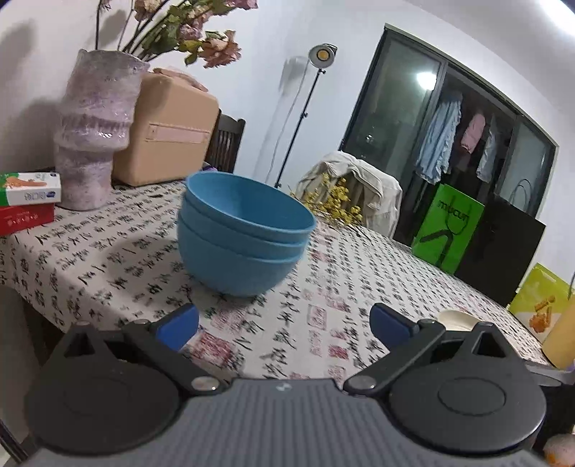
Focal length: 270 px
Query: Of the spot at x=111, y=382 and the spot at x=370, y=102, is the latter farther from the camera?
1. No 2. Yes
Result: 2
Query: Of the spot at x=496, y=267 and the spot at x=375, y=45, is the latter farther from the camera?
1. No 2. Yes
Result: 2
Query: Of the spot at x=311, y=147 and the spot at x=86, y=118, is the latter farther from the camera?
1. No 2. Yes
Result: 1
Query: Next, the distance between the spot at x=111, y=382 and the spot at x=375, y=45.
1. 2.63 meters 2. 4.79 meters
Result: 1
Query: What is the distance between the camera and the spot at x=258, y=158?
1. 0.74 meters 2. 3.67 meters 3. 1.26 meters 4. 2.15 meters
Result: 4
